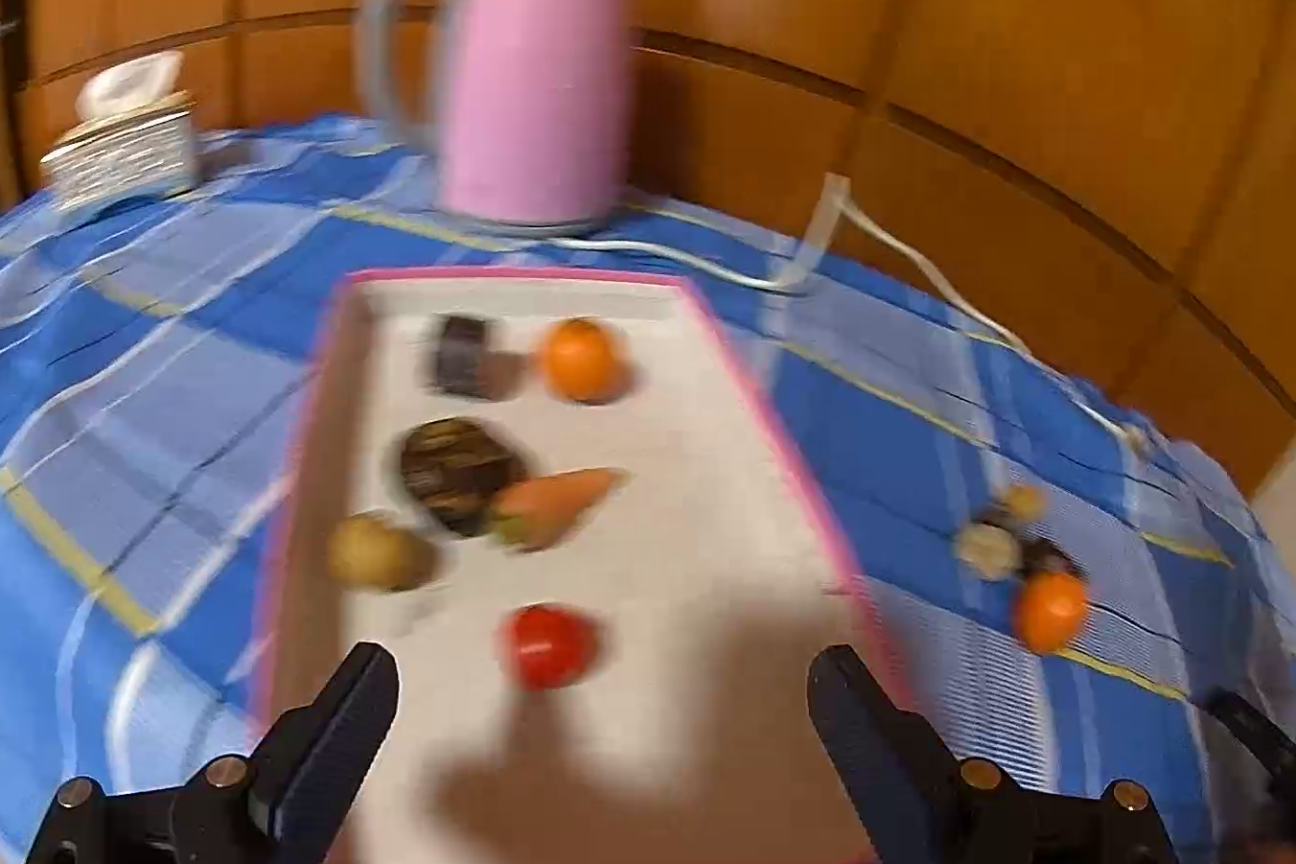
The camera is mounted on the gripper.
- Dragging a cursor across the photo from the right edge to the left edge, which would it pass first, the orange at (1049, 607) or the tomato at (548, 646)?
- the orange
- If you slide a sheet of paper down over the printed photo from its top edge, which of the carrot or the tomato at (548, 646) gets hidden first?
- the carrot
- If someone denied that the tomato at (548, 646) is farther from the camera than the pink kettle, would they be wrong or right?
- right
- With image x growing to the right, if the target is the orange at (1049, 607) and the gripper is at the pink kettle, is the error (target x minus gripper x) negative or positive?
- positive
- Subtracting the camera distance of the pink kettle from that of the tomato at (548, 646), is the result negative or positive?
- negative
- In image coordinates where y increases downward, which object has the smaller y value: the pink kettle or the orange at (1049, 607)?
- the pink kettle
